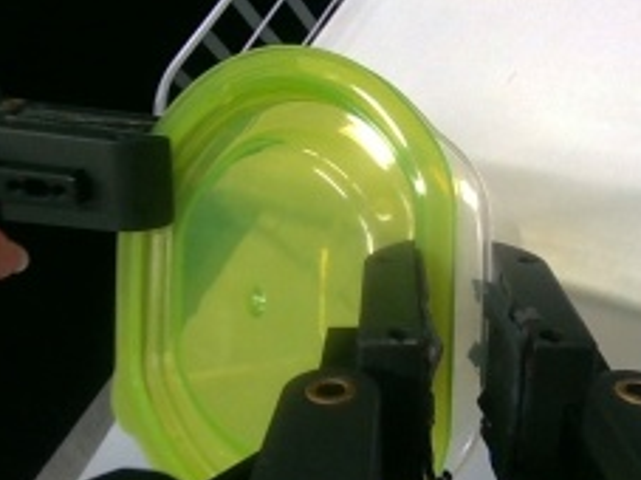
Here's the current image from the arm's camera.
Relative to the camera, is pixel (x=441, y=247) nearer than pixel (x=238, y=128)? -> Yes
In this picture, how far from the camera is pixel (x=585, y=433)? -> 6.8 centimeters
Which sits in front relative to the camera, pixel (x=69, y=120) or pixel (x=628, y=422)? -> Pixel (x=628, y=422)
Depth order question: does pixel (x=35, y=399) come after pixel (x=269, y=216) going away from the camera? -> Yes
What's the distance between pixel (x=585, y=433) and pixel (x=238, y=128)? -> 10.8 centimeters
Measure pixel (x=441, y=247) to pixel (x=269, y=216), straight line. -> 5.2 centimeters
